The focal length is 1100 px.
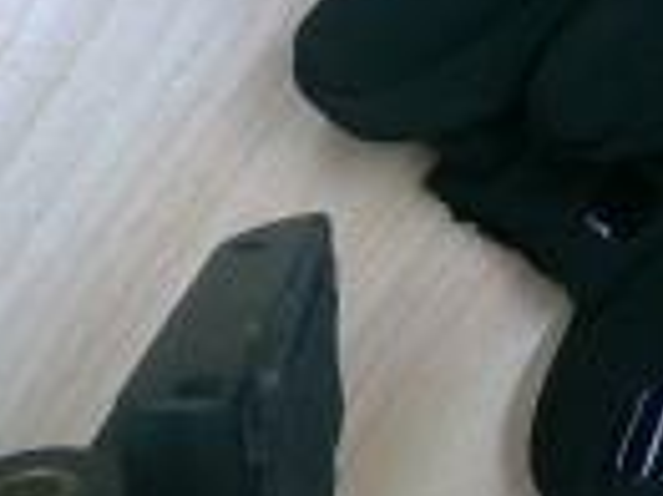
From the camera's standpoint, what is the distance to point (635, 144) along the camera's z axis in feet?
0.558

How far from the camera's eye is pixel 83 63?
0.190 meters

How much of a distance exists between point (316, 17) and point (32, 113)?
5.0 centimetres

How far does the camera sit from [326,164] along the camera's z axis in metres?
0.187

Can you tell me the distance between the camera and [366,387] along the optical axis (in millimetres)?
180

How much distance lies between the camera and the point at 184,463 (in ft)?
0.264

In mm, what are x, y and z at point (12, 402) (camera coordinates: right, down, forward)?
(-49, 25, 180)

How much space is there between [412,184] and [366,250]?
0.014 m

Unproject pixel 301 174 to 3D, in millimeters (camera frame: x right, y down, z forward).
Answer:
(-4, -12, 187)

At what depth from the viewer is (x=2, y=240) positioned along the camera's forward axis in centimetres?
18.5

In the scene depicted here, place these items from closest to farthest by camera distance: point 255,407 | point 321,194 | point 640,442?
point 255,407
point 640,442
point 321,194

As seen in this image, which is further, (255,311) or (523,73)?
(523,73)

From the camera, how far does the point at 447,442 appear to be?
0.179 meters

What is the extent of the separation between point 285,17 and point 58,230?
51mm

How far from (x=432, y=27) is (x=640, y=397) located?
66 mm

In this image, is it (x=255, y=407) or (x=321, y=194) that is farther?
(x=321, y=194)

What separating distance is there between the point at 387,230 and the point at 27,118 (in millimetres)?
60

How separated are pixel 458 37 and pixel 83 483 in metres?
0.112

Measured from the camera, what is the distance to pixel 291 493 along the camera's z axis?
8.9 cm

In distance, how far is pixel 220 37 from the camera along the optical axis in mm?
191

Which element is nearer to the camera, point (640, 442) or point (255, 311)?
point (255, 311)

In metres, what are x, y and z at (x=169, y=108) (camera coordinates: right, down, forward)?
(-0.026, -0.022, 0.188)

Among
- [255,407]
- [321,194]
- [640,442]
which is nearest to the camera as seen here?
[255,407]
